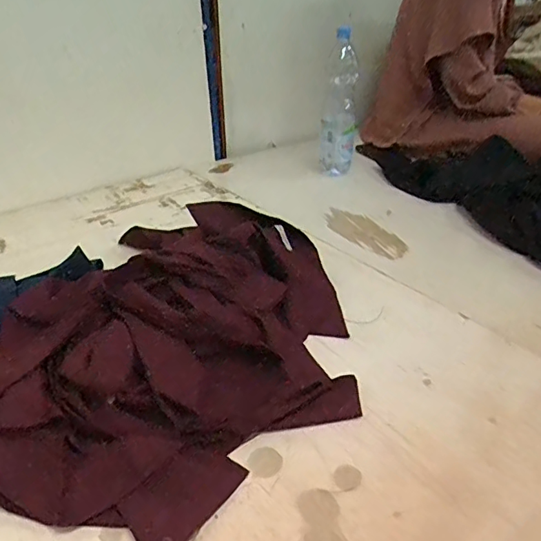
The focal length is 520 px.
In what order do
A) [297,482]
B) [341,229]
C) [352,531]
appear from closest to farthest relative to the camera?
[352,531], [297,482], [341,229]

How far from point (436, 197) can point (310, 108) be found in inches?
16.90

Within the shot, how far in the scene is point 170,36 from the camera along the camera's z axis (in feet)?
4.05

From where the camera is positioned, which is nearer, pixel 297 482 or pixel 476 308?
pixel 297 482

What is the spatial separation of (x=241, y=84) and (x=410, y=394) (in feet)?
3.65

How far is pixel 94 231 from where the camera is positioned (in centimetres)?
103.2

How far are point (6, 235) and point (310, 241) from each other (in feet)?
1.97

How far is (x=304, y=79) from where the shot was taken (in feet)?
4.26

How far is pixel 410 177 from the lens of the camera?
1376 mm

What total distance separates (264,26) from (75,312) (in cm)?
97.2

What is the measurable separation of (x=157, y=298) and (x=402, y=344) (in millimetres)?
332

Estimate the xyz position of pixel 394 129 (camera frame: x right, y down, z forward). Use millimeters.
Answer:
(330, -376, 1380)

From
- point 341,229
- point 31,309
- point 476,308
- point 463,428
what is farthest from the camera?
point 341,229

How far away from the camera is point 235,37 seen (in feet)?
4.58

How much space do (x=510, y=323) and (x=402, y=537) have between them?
0.38 m

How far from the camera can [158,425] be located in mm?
541

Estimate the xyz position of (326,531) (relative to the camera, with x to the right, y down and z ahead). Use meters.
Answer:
(0.052, 0.242, 0.479)

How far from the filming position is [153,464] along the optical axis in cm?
51.9

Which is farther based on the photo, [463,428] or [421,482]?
[463,428]

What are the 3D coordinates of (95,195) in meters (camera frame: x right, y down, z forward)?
(-0.402, -0.172, 1.191)

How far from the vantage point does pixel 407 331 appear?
73.0 centimetres

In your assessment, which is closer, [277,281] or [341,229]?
[277,281]

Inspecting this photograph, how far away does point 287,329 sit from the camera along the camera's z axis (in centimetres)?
68.8
